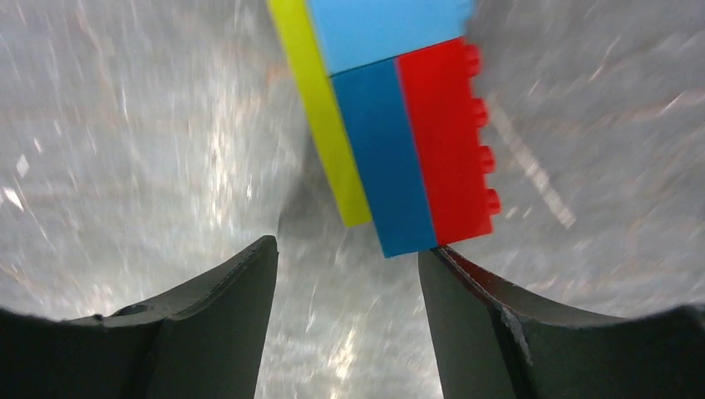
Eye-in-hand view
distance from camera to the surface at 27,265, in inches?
6.6 in
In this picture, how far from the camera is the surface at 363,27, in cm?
7.7 cm
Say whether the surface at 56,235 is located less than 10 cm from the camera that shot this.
no
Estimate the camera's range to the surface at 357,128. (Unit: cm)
9.0 cm
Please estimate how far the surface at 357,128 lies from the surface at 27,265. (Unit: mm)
179 mm
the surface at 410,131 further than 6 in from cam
no
